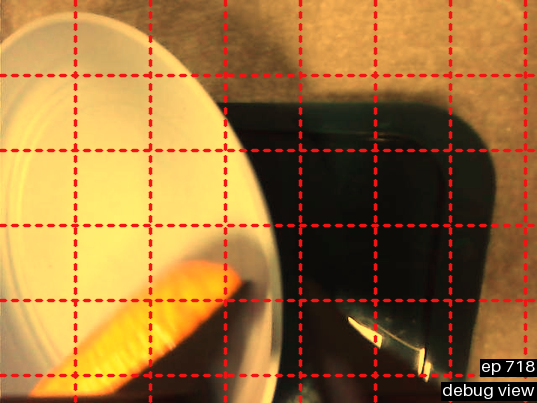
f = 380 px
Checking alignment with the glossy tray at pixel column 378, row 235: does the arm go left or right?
Right!
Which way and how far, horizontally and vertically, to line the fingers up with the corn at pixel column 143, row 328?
Needs 1.6 inches left and 0.2 inches down to point at the corn at pixel column 143, row 328.
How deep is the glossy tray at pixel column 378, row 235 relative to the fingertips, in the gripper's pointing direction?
About 0.2 inches, forward only.
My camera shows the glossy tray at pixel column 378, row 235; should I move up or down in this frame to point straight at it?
Up, in its own frame.
